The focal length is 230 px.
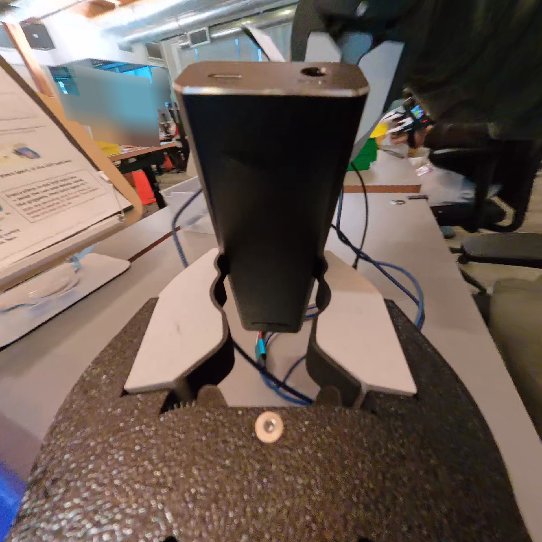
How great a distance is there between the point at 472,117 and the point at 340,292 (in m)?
0.345

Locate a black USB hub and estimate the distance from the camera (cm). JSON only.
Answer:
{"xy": [270, 190], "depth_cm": 8.2}

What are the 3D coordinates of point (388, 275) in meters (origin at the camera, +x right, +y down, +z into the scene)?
(0.179, 0.007, 0.345)

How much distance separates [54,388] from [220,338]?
1.015 ft

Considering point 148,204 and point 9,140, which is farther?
point 148,204

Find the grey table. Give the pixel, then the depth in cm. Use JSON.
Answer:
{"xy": [410, 264], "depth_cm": 37.0}

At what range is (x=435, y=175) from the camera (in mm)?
1018

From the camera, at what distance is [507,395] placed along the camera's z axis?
201 millimetres

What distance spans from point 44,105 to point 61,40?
25.457ft

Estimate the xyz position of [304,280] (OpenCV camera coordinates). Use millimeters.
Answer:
(18, 5, 121)

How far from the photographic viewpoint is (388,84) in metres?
0.167

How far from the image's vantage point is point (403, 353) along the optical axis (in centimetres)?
6.9

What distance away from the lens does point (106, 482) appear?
0.041 metres

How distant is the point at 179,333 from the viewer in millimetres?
75

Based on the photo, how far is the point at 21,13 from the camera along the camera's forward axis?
3.645 metres

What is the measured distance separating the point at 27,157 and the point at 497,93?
0.595m

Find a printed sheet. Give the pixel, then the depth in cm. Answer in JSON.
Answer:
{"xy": [58, 181], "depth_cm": 34.3}

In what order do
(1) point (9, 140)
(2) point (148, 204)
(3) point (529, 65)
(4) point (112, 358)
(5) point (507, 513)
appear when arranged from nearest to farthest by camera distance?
(5) point (507, 513) < (4) point (112, 358) < (3) point (529, 65) < (1) point (9, 140) < (2) point (148, 204)

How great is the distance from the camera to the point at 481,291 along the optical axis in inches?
46.41
